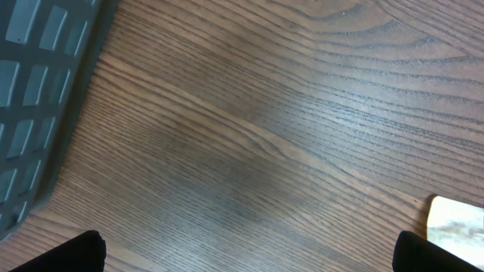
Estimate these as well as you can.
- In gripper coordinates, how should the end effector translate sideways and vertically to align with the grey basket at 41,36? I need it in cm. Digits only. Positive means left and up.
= [+11.7, +6.3]
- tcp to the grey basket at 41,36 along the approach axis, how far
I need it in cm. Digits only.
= 9.6
